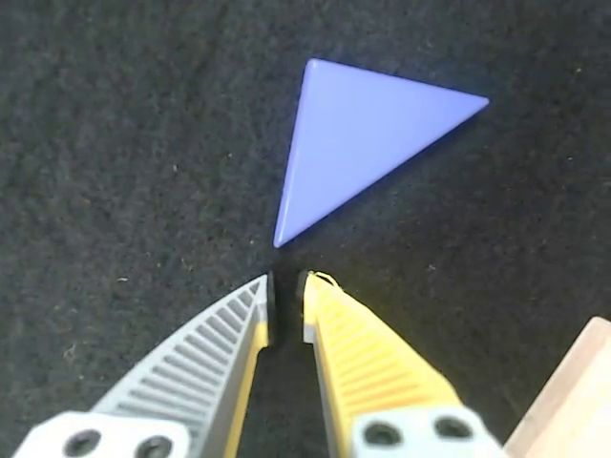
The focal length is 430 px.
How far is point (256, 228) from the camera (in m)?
0.121
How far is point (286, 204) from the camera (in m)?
0.116
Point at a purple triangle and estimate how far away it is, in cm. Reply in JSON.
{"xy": [359, 143], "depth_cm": 11.4}
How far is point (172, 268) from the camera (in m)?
0.121
